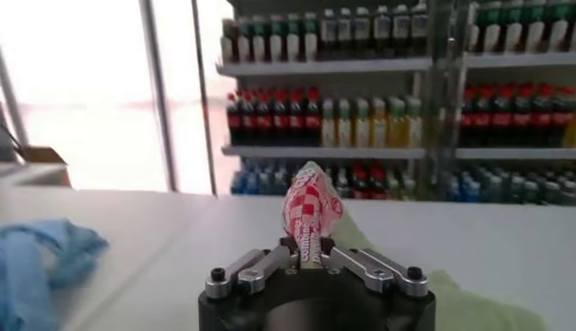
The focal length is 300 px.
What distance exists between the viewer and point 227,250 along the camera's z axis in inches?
17.87

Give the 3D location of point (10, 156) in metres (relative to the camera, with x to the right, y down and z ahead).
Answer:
(-2.141, -0.109, 2.269)

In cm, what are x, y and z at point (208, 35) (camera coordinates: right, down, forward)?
(-47.9, -80.8, 177.5)

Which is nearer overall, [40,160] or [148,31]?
[148,31]

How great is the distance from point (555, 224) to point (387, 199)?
2.715 feet

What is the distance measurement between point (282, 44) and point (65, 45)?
67.69 inches

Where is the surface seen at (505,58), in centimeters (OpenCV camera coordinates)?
(81.8, -42.2, 110.6)

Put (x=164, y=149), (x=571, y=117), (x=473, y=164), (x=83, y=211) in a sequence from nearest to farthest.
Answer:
(x=83, y=211), (x=571, y=117), (x=473, y=164), (x=164, y=149)

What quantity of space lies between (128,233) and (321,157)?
115.7 cm

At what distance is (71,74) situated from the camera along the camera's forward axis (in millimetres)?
2072

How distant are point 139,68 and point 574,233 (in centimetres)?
223.5

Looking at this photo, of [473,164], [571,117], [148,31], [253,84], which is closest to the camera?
[571,117]

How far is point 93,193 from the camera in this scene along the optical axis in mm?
688

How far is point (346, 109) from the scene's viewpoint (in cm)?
125.3

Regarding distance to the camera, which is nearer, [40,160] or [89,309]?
[89,309]

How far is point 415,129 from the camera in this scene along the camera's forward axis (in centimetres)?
122.7

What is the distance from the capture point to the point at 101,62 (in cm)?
201.1

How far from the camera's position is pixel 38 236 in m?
0.395

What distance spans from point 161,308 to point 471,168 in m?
1.461

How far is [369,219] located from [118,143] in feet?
7.178

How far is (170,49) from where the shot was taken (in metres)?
1.907

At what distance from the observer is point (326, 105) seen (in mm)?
1264

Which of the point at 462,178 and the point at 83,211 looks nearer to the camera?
the point at 83,211
